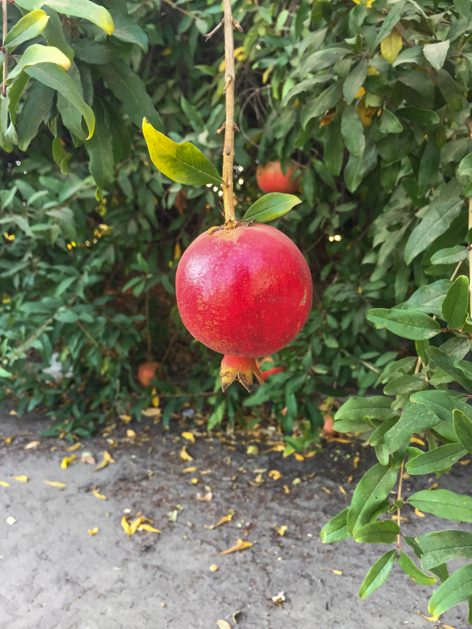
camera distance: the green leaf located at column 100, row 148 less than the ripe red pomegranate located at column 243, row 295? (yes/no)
no

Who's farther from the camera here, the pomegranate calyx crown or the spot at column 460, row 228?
spot at column 460, row 228

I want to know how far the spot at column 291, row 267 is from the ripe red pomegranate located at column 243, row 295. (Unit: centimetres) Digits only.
3.4

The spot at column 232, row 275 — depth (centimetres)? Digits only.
31.1

